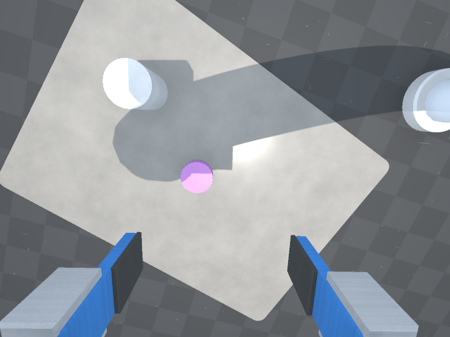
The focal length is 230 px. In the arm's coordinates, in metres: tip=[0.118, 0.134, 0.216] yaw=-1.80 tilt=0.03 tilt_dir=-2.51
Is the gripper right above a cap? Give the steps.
Cap: at (197, 176)
Spot straight below the gripper: (215, 163)
Offset right in the image ≈ -0.027 m
Offset up in the image ≈ -0.016 m
Image right, in the arm's axes = (cos(yaw), sin(yaw)) = (cos(-1.80), sin(-1.80)) = (-0.227, -0.974)
Image up, in the arm's axes = (-sin(yaw), cos(yaw)) = (0.974, -0.227)
Move = offset right · image right + offset up · image up = -0.027 · (-0.227, -0.974) + (-0.016) · (0.974, -0.227) = (-0.009, 0.030) m
Target = tip + move = (0.118, 0.134) + (-0.009, 0.030) = (0.109, 0.164) m
Length of the move = √((-0.009)² + 0.030²) = 0.031 m
Lined up (within 0.02 m)? 0.031 ≥ 0.02, so no
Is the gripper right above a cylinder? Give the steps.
Cylinder: at (134, 85)
Spot straight below the gripper: (215, 163)
Offset right in the image ≈ -0.090 m
Offset up in the image ≈ 0.101 m
Image right, in the arm's axes = (cos(yaw), sin(yaw)) = (cos(-1.80), sin(-1.80)) = (-0.227, -0.974)
Image up, in the arm's axes = (-sin(yaw), cos(yaw)) = (0.974, -0.227)
Move = offset right · image right + offset up · image up = -0.090 · (-0.227, -0.974) + 0.101 · (0.974, -0.227) = (0.119, 0.065) m
Target = tip + move = (0.118, 0.134) + (0.119, 0.065) = (0.237, 0.199) m
Length of the move = √(0.119² + 0.065²) = 0.136 m
Lined up (within 0.02 m)? 0.136 ≥ 0.02, so no
